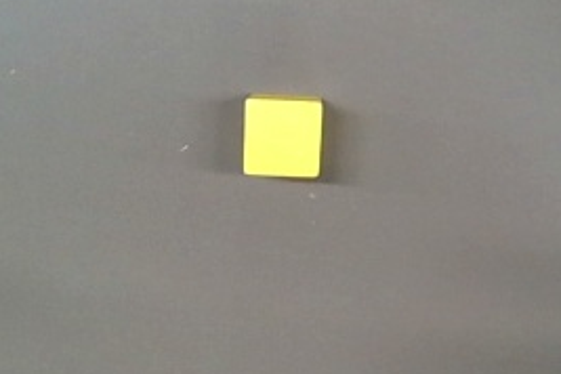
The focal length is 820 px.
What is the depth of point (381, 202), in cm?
58.5
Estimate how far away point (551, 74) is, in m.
0.568
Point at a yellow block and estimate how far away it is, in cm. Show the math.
Location: (282, 127)
Endpoints: (283, 97), (283, 175)
Apparent span = 175 - 97 = 78 px
True span ≈ 5.0 cm
Distance from the camera = focal length · true span / apparent span = 820 · 5.0 / 78 = 52.6 cm
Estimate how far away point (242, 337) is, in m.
0.604
